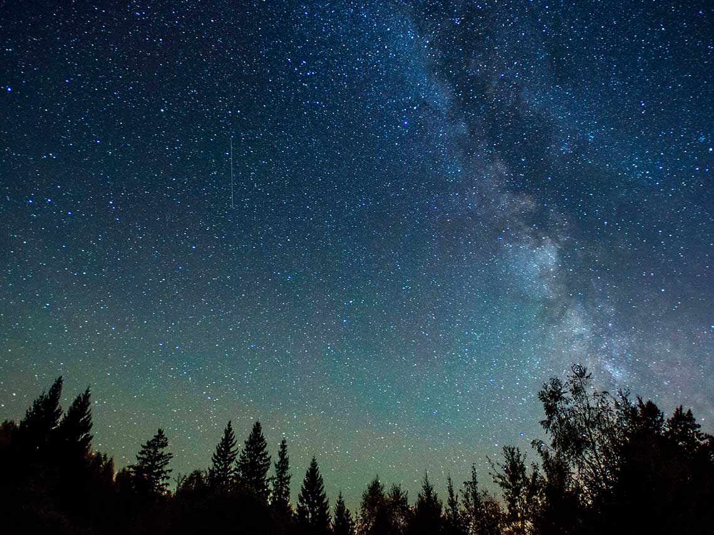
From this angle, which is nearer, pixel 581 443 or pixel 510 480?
pixel 581 443

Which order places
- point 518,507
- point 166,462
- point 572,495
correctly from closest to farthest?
1. point 572,495
2. point 518,507
3. point 166,462

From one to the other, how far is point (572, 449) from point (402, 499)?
39.8 metres

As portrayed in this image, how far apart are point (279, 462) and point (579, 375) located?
49.5 m

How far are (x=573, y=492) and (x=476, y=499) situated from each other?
64.7 feet

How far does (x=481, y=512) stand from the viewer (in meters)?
35.7

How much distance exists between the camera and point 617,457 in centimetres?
1434

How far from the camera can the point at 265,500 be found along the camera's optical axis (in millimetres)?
25203

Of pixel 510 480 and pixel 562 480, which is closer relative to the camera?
pixel 562 480

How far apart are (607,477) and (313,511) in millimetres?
45801

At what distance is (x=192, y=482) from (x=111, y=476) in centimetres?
4820

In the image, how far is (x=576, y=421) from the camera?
72.7 ft

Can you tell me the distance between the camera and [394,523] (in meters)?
50.0

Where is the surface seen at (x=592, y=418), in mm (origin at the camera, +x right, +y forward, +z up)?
(13687, 21703, -8743)

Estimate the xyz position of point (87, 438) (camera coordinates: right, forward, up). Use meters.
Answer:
(-30.46, 42.34, -19.40)

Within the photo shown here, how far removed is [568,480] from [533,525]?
8056 millimetres

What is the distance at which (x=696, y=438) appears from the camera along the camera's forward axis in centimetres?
3897

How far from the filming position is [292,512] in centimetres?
5103

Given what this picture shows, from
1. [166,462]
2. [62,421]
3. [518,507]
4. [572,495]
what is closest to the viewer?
[572,495]

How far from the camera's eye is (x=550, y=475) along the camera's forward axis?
2177 centimetres

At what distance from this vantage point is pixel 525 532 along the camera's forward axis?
2812cm

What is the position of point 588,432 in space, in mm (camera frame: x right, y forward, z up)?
(13345, 21562, -9517)

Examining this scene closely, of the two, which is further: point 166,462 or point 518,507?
point 166,462
